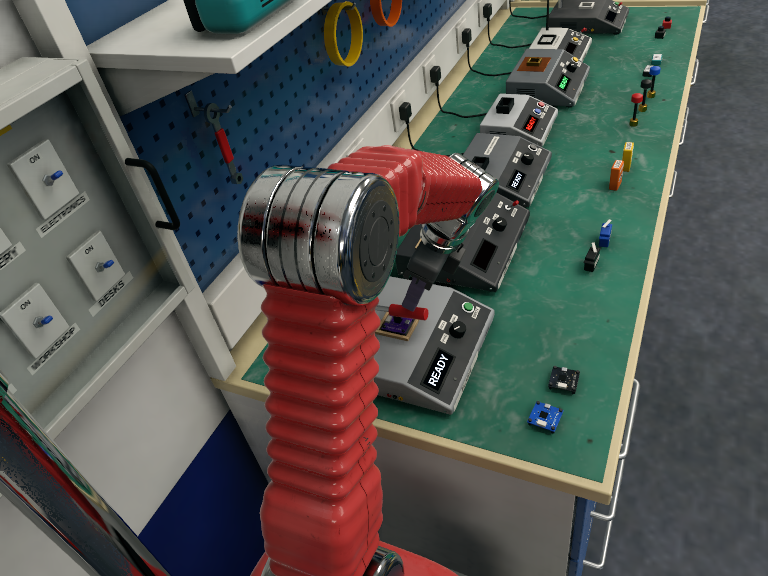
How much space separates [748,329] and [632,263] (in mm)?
1156

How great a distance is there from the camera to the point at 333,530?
53.7 centimetres

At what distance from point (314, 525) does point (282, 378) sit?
137mm

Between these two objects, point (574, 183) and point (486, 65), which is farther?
point (486, 65)

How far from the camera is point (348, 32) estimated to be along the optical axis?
1414mm

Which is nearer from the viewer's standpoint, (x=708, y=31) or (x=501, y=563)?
(x=501, y=563)

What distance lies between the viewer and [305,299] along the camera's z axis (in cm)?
48.8

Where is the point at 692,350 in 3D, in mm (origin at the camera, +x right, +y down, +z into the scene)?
(1047, 212, 2079)

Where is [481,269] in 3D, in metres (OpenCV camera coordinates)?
(0.197, -0.037, 1.240)

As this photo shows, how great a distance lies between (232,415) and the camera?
1287 millimetres

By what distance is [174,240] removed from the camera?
986 millimetres

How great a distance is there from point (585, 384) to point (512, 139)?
753 millimetres

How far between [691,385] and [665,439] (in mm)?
239

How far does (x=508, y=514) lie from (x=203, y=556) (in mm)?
652

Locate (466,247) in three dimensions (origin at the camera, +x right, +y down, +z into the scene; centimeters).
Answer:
(17.1, -8.4, 126.8)

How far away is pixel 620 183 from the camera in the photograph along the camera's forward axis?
4.761ft

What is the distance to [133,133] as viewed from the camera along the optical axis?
2.982 feet

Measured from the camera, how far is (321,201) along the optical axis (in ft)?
1.501

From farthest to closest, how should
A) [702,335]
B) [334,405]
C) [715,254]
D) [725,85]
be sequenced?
1. [725,85]
2. [715,254]
3. [702,335]
4. [334,405]

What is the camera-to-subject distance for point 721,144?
9.707 ft

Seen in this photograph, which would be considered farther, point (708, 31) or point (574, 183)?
point (708, 31)

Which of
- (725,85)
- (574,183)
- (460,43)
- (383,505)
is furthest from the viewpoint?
(725,85)

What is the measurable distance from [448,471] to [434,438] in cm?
8.7
